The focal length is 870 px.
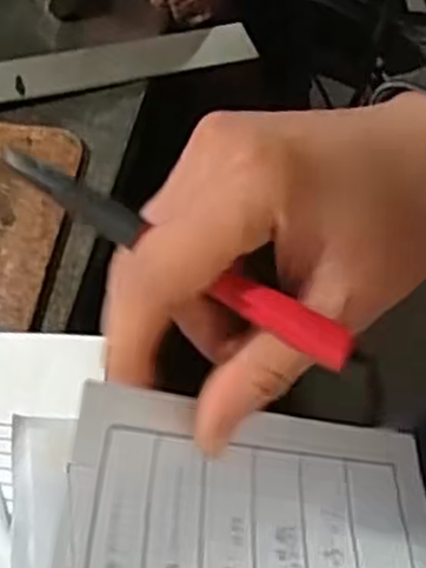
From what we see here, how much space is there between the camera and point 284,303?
24.7 cm

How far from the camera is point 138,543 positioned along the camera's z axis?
0.255 meters

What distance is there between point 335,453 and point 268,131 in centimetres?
12.3

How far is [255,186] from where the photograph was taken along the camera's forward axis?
23.5 centimetres

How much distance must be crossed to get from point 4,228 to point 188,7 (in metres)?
0.160

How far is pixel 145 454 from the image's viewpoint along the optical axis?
0.258m

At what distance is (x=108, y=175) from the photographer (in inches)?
14.86

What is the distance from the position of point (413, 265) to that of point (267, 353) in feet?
0.165

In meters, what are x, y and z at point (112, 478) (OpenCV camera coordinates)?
(-0.029, 0.054, 0.252)

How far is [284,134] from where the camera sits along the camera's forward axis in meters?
0.243

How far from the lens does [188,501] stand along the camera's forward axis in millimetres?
267

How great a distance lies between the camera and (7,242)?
13.57 inches

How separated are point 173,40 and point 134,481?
24.4 cm

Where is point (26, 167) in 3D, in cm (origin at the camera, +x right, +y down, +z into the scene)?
(-5.7, -3.6, 26.0)

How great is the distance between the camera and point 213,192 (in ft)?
0.788

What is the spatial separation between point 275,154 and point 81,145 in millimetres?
168

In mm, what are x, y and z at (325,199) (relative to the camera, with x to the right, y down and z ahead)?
(31, -24, 241)
